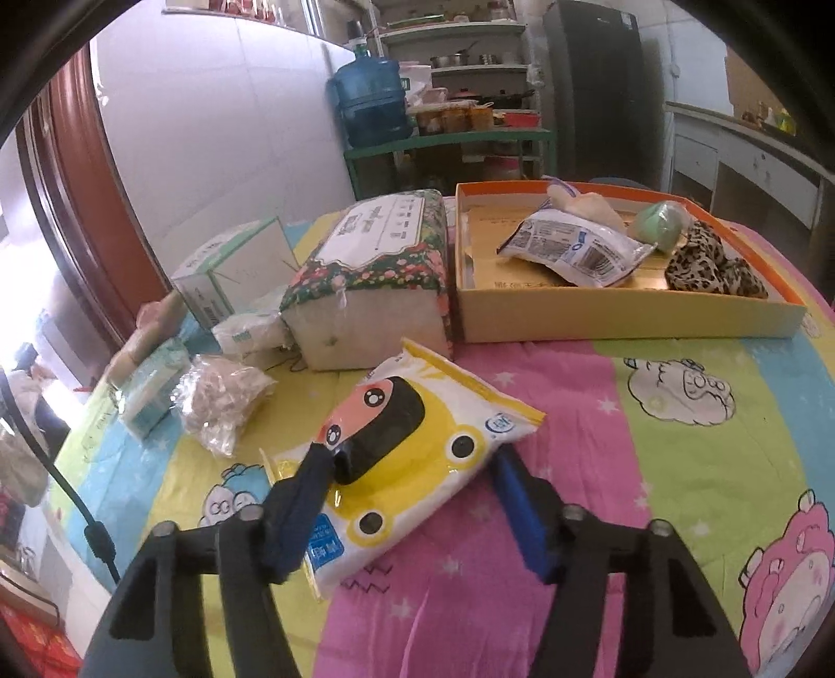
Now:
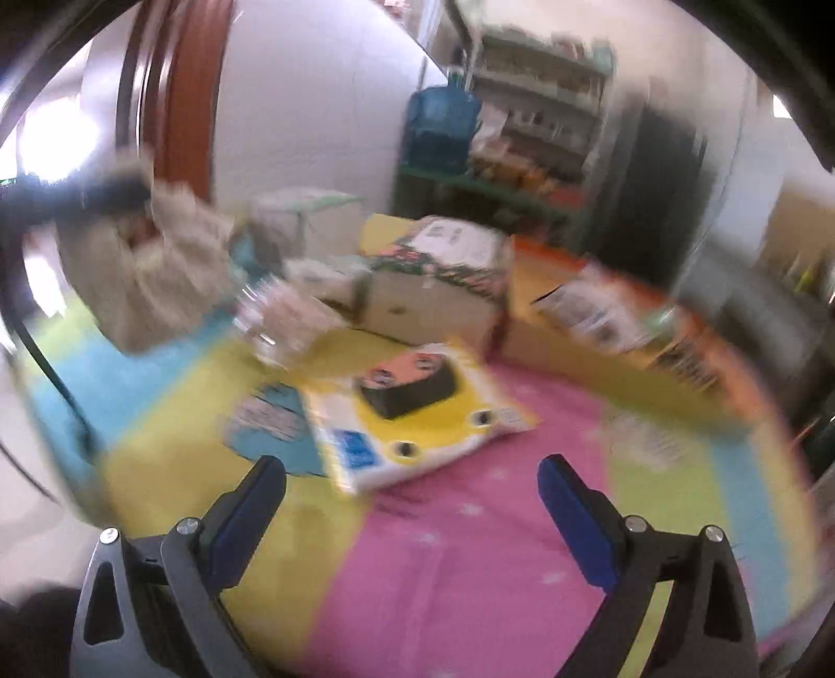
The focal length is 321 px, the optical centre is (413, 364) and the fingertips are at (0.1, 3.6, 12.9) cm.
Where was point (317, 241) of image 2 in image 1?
[248, 284]
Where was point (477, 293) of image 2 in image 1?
[405, 285]
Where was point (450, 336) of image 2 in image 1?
[404, 341]
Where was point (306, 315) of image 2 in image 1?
[228, 390]
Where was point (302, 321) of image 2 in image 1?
[225, 399]
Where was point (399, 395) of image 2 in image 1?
[351, 452]
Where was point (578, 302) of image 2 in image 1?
[550, 235]
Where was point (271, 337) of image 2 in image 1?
[208, 423]
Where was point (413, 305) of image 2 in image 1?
[341, 330]
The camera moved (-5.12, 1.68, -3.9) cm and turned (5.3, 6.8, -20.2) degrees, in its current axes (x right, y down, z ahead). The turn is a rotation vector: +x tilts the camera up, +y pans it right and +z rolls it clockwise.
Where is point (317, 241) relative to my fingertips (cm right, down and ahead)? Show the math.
Same point in image 1: (248, 284)
Lens distortion: too large to triangulate
Depth by eye ≈ 24.7 cm
Right of the camera ≈ -8.0 cm
Down from the camera ≈ -10.3 cm
From the fingertips = (right, down, depth) − fingertips = (-8.0, -10.3, 24.7) − (0.1, 3.6, 12.9) = (-8.1, -13.9, 11.8) cm
Is that point where the fingertips would close? no
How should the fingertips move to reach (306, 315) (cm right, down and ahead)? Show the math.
Same point in image 1: (228, 390)
Lens distortion: too large to triangulate
Depth by eye ≈ 16.9 cm
Right of the camera ≈ -5.9 cm
Down from the camera ≈ -2.7 cm
From the fingertips = (right, down, depth) − fingertips = (-5.9, -2.7, 16.9) − (0.1, 3.6, 12.9) = (-6.0, -6.3, 4.0) cm
Is that point where the fingertips would close? no
